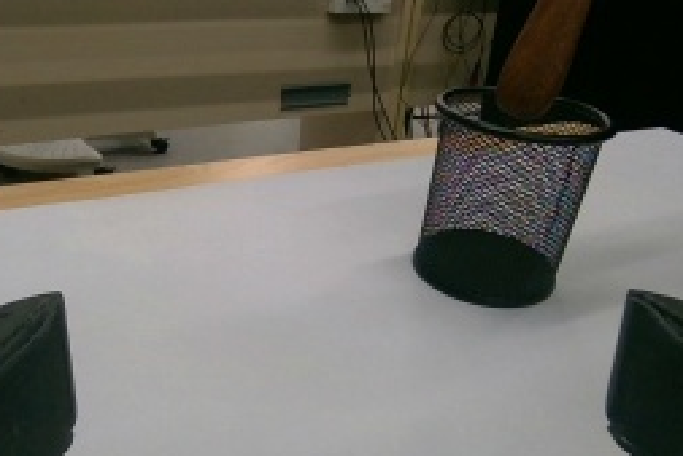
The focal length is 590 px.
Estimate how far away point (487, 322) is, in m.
0.31
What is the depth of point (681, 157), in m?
0.55
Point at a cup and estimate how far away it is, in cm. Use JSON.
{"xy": [511, 165], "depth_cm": 28.1}
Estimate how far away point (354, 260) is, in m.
0.36
